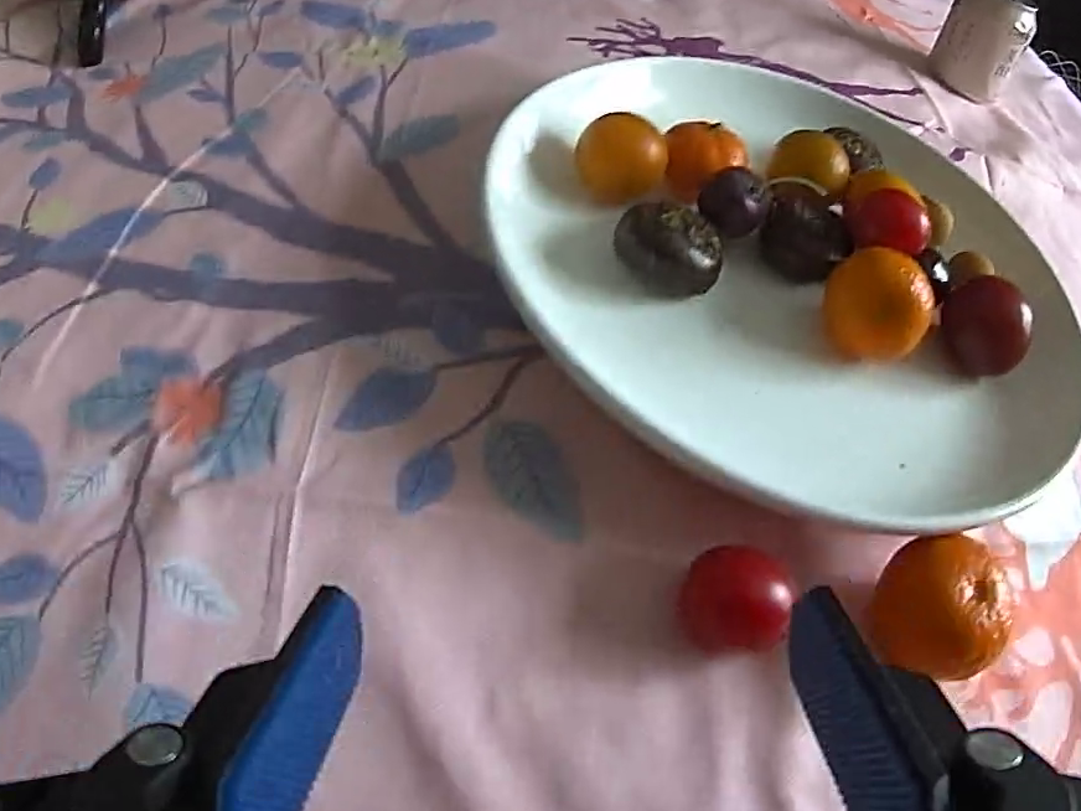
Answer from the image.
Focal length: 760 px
Exceeds 3 in in width: the dark fruit at (665, 239)? Return JSON.
=> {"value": false}
distance from camera to the red tomato-like fruit at (733, 604) (inches)? Return JSON.
=> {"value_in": 7.4}
the depth at the dark fruit at (665, 239) (inches)? Return JSON.
=> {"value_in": 10.1}
How far would I have to move to get from the red tomato-like fruit at (733, 604) to the can at (994, 21) in a straight line (inches)? Return JSON.
=> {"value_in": 19.0}
Please compute the straight-line distance between the dark fruit at (665, 239) and the white plate at (733, 386). Report lengths in inches. Return JSON.
=> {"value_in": 2.2}
